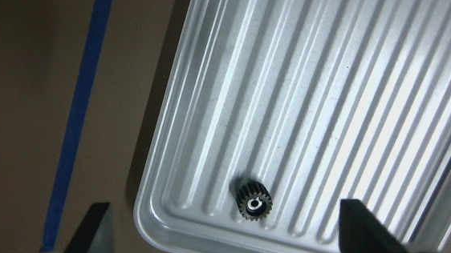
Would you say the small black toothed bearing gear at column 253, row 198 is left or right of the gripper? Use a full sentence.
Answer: From the hand's current position, the small black toothed bearing gear at column 253, row 198 is to the right.
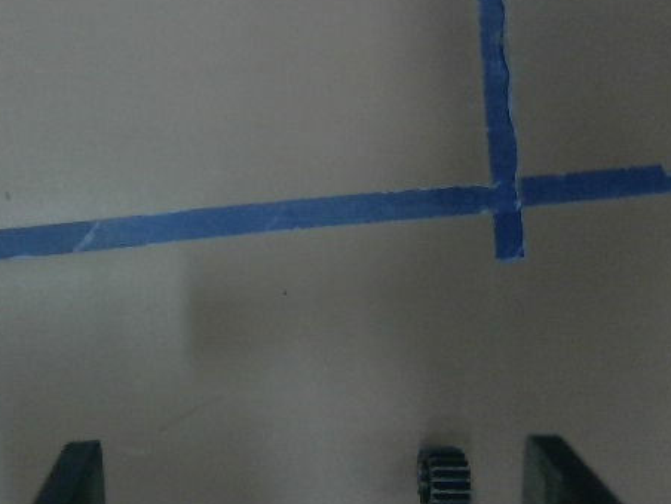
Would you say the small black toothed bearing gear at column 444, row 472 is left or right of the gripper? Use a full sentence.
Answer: From the hand's current position, the small black toothed bearing gear at column 444, row 472 is to the right.
